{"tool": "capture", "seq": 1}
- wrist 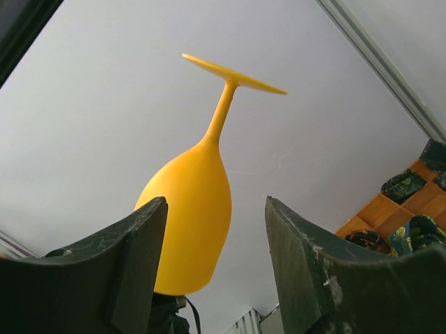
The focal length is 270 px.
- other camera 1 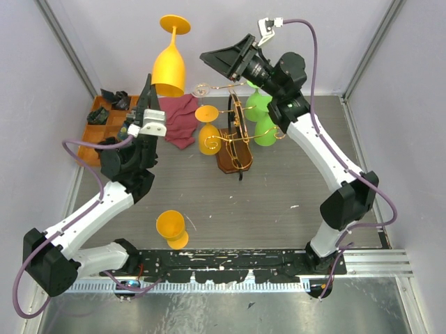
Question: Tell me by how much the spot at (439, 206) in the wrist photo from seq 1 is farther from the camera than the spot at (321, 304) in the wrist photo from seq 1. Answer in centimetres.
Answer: My estimate is 51.1 cm.

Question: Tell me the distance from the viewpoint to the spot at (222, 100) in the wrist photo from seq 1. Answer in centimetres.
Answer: Maybe 19.1 cm.

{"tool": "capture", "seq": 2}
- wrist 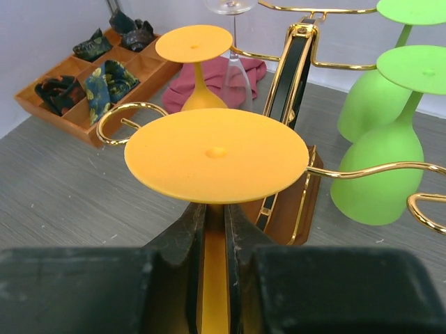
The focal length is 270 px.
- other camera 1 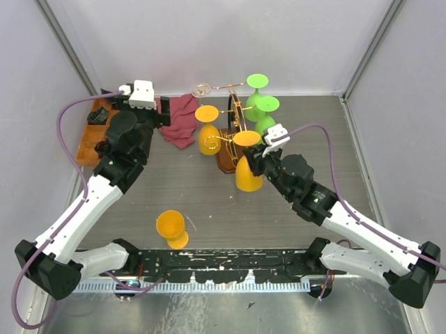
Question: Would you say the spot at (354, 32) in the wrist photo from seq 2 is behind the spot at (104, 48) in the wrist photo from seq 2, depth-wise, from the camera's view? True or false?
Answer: false

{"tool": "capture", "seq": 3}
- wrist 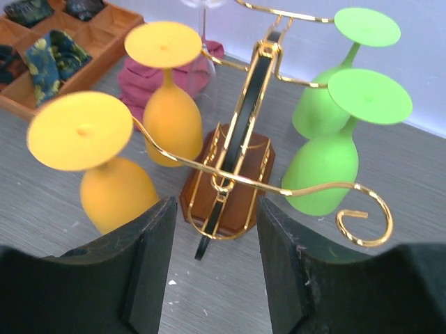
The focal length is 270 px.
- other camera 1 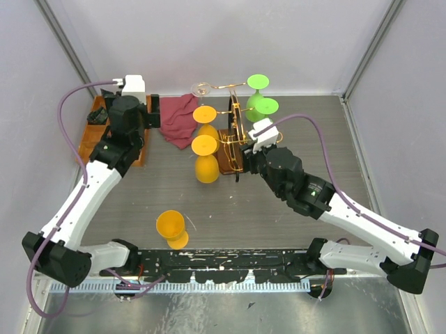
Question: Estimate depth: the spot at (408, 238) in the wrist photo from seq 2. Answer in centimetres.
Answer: The depth is 40.2 cm.

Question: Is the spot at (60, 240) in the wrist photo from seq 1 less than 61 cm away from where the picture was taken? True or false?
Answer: false

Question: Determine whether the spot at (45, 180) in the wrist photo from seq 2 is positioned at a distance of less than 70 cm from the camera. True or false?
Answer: true

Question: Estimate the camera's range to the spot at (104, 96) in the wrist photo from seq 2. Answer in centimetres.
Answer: It's roughly 56.2 cm from the lens.

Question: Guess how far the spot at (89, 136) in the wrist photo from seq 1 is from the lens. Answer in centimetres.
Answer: Its depth is about 69.3 cm.

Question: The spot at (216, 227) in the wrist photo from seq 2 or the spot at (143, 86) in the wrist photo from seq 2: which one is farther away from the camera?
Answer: I think the spot at (143, 86) in the wrist photo from seq 2.

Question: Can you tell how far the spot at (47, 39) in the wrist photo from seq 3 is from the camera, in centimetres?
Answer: About 51.3 cm from the camera.

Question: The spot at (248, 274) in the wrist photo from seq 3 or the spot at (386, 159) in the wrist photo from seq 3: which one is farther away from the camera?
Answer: The spot at (386, 159) in the wrist photo from seq 3 lies farther out.

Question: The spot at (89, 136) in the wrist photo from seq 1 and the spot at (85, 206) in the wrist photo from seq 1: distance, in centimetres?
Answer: Estimated: 19.5 cm.

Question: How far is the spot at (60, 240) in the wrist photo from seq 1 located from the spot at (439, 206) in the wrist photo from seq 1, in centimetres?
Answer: About 95.2 cm, straight-line.

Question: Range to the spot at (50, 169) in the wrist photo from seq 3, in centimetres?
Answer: It's 48.5 cm away.

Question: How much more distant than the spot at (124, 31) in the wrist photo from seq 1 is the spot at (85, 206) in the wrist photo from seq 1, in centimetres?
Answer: Around 11.7 cm, I think.

